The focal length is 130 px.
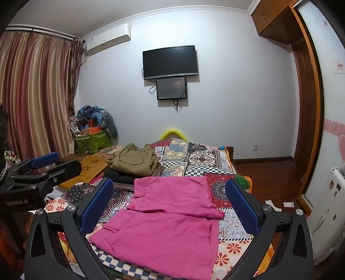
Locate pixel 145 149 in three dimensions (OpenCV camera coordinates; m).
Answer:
(-0.127, 0.036, 0.723)

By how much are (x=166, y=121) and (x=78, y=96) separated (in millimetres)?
1749

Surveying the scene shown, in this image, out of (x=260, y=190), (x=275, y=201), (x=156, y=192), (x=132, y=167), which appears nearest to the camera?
(x=156, y=192)

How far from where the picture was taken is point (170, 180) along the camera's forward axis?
543 mm

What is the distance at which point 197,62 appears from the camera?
60.55 inches

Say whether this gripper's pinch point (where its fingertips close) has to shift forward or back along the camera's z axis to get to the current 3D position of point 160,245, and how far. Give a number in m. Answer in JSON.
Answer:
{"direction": "forward", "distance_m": 0.110}

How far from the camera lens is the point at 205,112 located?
1.741 m

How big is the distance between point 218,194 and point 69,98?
2.464 meters

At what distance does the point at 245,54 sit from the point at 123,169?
2068 millimetres

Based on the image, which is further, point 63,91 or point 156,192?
point 63,91

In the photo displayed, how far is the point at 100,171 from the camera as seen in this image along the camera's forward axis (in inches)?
35.13

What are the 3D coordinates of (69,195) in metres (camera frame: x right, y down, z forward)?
(-0.447, 0.238, 0.442)

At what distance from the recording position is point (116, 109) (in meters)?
1.934

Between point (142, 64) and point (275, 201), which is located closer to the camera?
point (275, 201)

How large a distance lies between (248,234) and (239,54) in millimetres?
2044

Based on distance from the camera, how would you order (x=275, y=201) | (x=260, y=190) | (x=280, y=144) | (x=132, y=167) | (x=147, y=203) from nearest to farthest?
(x=147, y=203), (x=132, y=167), (x=275, y=201), (x=260, y=190), (x=280, y=144)

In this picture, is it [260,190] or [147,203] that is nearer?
[147,203]

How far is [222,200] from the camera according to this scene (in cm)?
47.0

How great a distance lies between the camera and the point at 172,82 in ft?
5.317

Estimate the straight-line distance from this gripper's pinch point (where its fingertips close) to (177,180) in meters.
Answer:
0.433

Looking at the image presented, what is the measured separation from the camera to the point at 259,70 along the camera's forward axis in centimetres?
139.5

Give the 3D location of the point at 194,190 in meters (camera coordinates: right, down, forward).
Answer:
(0.099, 0.185, 0.491)

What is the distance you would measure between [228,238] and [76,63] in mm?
2849

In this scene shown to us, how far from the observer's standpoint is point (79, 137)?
5.386 ft

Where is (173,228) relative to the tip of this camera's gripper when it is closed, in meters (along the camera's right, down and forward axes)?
(0.012, 0.190, 0.170)

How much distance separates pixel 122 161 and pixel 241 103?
67.37 inches

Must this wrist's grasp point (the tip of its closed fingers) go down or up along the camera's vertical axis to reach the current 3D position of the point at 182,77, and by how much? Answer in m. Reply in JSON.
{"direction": "up", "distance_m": 0.886}
